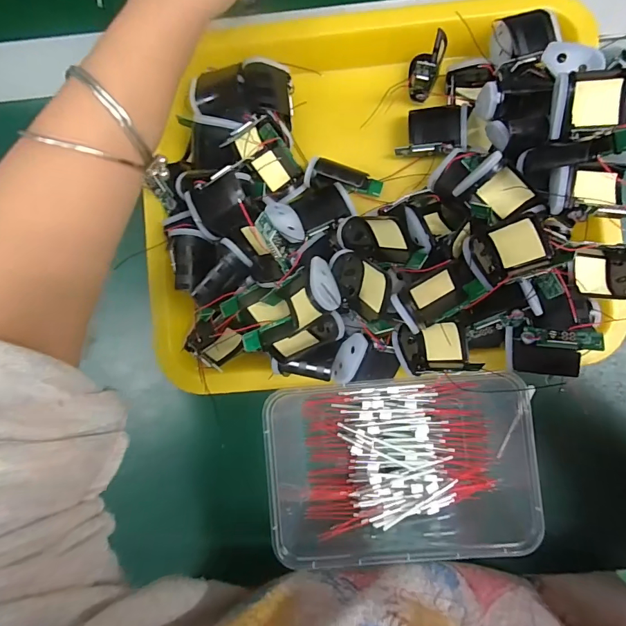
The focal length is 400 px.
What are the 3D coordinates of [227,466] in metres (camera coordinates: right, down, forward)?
(-0.066, 0.123, 0.345)

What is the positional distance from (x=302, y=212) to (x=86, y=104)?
141 mm

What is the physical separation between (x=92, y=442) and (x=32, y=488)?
0.096ft

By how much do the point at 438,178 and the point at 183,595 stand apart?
0.29 meters

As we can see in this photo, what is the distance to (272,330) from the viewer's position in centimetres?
25.7

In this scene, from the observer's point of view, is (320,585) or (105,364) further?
(105,364)

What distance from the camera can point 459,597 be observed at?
24.2 centimetres

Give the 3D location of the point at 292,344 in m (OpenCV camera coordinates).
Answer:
(-0.011, 0.018, 0.258)

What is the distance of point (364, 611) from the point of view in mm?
220

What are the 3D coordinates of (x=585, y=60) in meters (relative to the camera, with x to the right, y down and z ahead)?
(0.163, -0.151, 0.214)

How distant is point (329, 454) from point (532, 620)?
153 millimetres

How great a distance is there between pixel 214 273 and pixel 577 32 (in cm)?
29.7

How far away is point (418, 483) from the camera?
11.14 inches

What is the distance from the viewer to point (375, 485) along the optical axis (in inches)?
11.10

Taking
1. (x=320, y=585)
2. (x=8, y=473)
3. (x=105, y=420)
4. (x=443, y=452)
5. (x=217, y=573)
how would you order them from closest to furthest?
(x=8, y=473)
(x=105, y=420)
(x=320, y=585)
(x=443, y=452)
(x=217, y=573)

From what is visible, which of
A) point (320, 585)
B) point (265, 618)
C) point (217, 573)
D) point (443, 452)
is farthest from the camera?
point (217, 573)

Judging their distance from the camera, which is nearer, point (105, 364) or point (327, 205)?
point (327, 205)

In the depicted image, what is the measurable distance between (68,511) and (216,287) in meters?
0.13

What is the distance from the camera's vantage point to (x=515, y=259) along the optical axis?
8.97 inches

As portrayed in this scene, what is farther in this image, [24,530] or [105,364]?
[105,364]

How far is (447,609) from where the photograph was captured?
0.773 feet

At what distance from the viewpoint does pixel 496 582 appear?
0.25 meters

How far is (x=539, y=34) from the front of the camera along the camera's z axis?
0.788 feet
